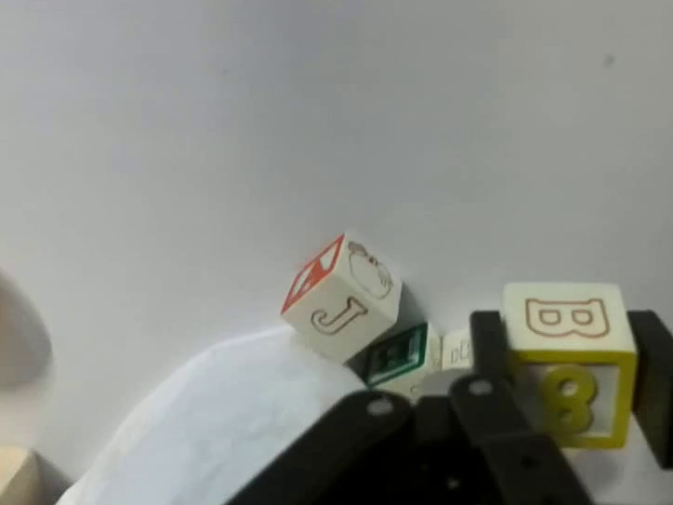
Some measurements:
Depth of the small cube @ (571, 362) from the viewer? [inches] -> 5.6 in
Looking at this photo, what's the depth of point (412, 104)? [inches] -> 9.0 in
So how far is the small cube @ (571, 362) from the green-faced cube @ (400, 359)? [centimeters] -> 12.4 cm
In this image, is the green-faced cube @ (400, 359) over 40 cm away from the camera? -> nope
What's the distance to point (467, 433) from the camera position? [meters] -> 0.108 m
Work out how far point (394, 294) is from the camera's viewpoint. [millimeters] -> 254 mm
